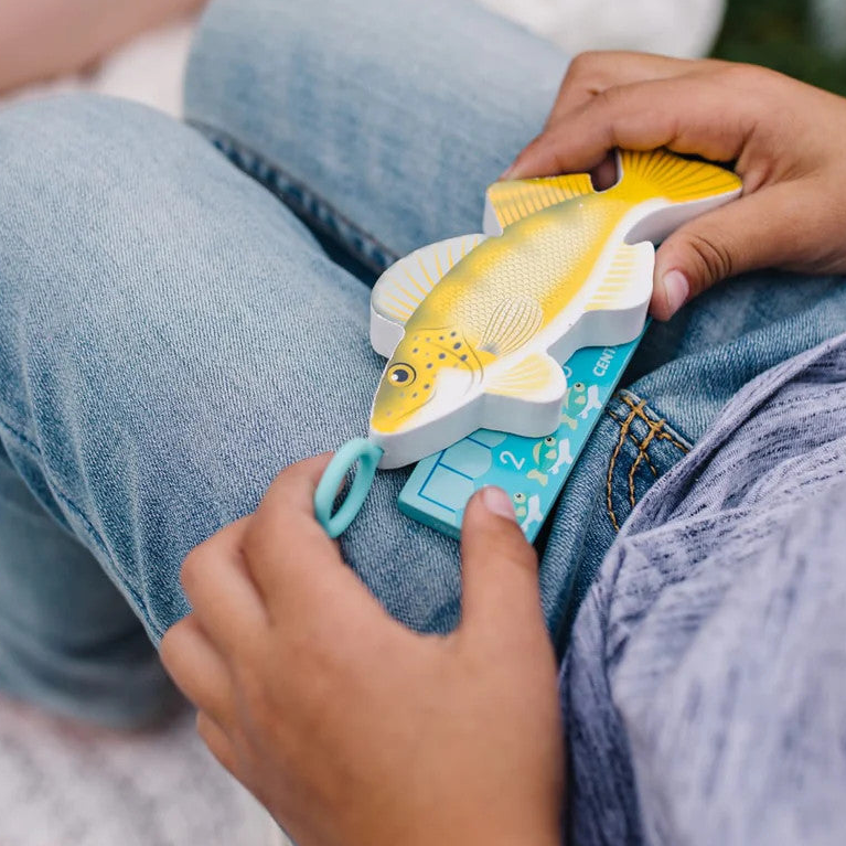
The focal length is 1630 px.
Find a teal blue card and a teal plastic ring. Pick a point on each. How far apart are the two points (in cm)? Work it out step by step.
Teal blue card: pixel (518, 453), depth ≈ 47.2 cm
Teal plastic ring: pixel (356, 489), depth ≈ 45.4 cm
Difference across the image ≈ 4.7 cm
Depth difference = 47.2 - 45.4 = 1.8 cm
Total distance = √(difference across the image² + depth difference²) = √(4.7² + 1.8²) = 5.0 cm
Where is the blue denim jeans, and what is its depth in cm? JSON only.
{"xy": [249, 316], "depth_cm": 48.7}
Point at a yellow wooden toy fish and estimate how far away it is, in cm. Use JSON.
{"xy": [523, 300], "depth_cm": 49.0}
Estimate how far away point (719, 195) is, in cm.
51.5
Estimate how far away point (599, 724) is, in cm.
40.7
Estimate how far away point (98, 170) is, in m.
0.515
